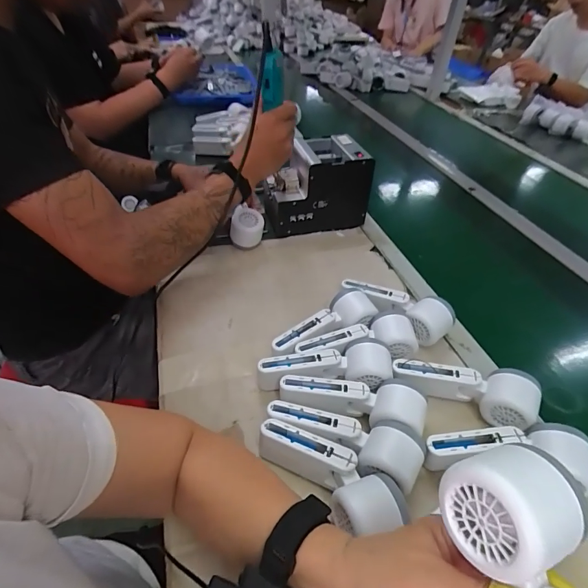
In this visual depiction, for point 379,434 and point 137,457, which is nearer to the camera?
point 137,457

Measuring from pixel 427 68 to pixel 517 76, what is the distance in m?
0.349

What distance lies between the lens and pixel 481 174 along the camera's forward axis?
157.8 cm

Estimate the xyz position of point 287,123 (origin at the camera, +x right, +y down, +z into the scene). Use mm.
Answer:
(-11, -267, 588)

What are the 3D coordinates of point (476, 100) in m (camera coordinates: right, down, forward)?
(0.666, -0.704, 1.370)

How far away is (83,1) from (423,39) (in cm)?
190.2

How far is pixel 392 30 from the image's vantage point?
1.988 m

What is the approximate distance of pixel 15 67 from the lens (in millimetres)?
418

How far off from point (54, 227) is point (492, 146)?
1.580 meters

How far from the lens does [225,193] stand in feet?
1.852

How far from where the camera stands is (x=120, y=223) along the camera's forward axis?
1.505 feet

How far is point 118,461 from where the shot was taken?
1.011 ft

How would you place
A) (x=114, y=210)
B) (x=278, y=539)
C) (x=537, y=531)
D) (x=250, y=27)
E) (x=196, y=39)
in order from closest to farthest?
(x=537, y=531)
(x=278, y=539)
(x=114, y=210)
(x=196, y=39)
(x=250, y=27)

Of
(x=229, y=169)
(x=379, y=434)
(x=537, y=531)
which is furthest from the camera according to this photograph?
(x=229, y=169)

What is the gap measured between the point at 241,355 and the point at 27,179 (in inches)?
12.49

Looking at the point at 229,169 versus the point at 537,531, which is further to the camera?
the point at 229,169

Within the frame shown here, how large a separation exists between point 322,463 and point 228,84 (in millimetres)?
1246

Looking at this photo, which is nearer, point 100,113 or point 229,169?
point 229,169

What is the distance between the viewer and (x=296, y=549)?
0.855 feet

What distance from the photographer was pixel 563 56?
56.45 inches

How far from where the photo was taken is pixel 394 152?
49.75 inches

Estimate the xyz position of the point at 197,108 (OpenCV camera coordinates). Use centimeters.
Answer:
(-28.9, -55.8, 113.0)

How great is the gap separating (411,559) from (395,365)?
0.261 m
